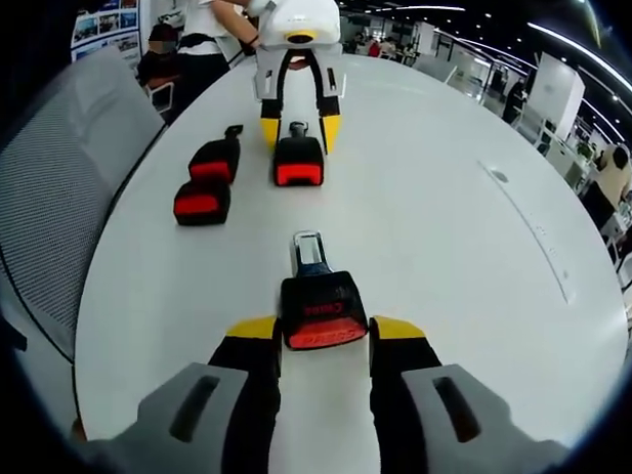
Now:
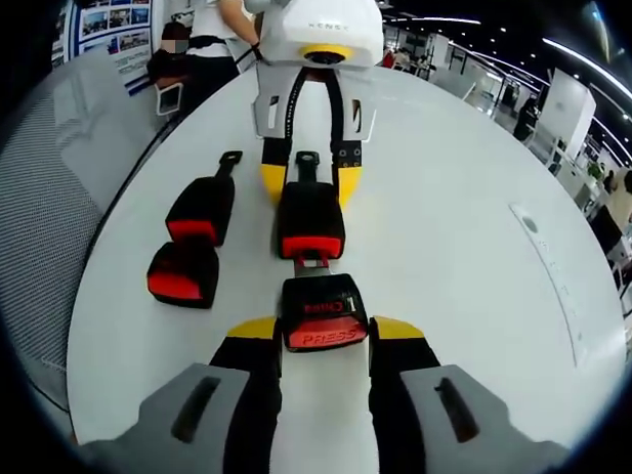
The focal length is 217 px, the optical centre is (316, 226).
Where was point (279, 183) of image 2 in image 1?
[273, 134]
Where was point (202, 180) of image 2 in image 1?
[213, 143]
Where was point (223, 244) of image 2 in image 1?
[233, 183]
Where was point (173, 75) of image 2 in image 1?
[164, 75]
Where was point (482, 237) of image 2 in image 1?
[449, 178]
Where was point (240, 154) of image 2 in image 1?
[241, 126]
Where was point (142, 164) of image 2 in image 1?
[154, 143]
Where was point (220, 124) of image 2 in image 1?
[221, 108]
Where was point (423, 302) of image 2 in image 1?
[394, 215]
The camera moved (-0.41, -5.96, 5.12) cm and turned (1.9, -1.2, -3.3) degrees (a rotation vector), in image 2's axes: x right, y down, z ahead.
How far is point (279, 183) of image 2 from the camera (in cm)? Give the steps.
Same point in image 1: (273, 134)
Lens distortion: too large to triangulate
Depth by eye ≈ 17.4 cm
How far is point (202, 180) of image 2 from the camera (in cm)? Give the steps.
Same point in image 1: (213, 143)
Lens distortion: too large to triangulate
Depth by eye ≈ 18.5 cm
